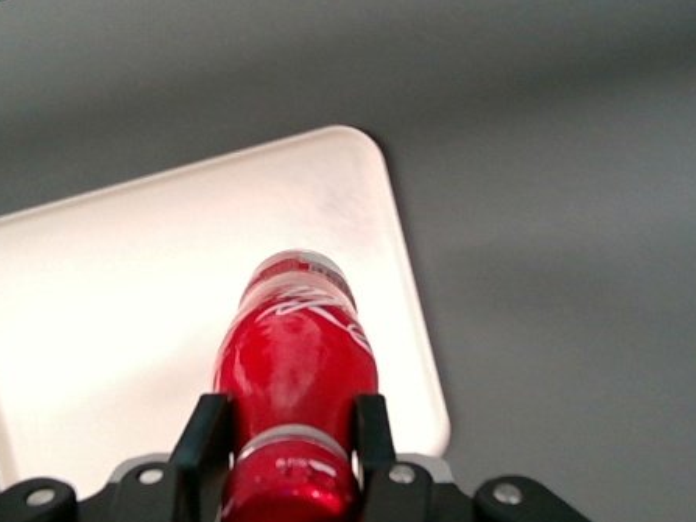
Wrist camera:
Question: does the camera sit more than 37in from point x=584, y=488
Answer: no

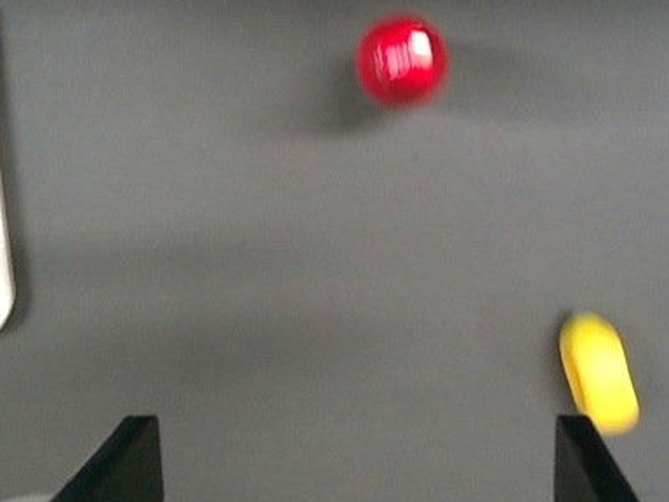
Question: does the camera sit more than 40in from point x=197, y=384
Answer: no

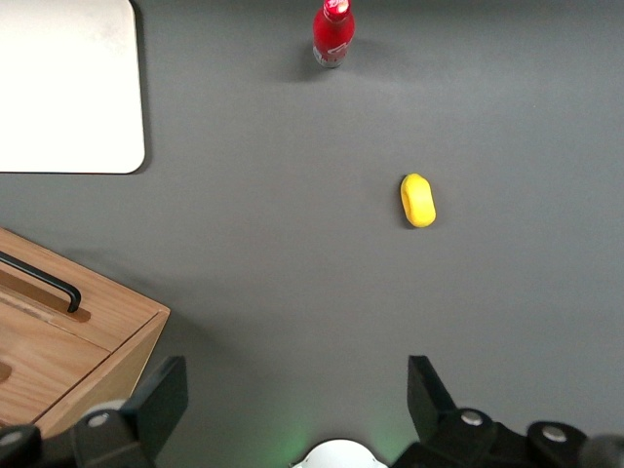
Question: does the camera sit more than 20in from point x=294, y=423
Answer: yes

